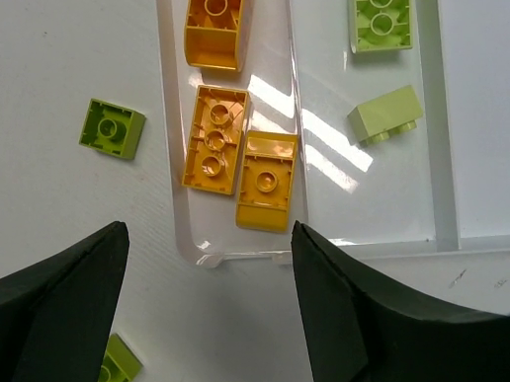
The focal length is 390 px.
1. Which way, right or left, should the view swing so the shot moves off the yellow-orange lego @ <270, 151> and onto the lime green brick @ <388, 114>?
right
2. If the robot pushed the yellow-orange lego @ <270, 151> sideways toward the green lego @ <112, 128>, would it push to the right or left, as seen by the camera?
left
3. If the lime green brick @ <388, 114> is handed over to where the green lego @ <112, 128> sits, which way does it travel in the image, left or right?
left
